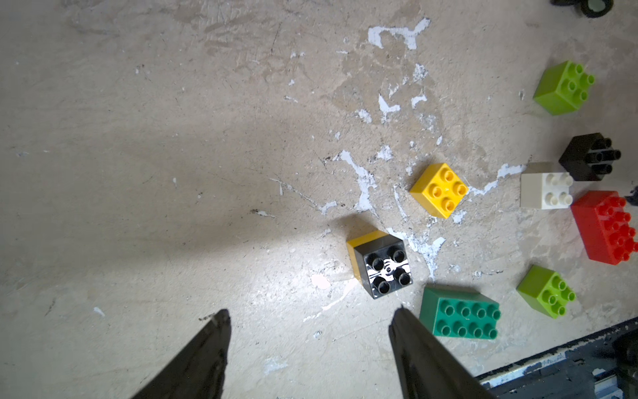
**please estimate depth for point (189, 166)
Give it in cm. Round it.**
17cm

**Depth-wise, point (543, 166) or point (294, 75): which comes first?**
point (294, 75)

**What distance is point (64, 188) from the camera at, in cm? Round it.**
16cm

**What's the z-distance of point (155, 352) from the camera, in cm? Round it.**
17cm

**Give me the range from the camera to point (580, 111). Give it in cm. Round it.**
23cm

